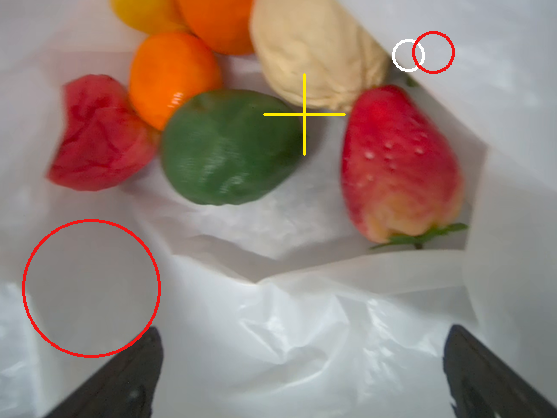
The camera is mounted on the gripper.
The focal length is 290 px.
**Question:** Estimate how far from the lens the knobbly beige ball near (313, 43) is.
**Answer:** approx. 5.5 inches

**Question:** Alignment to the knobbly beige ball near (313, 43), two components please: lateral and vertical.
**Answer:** right by 0.3 inches and up by 3.1 inches

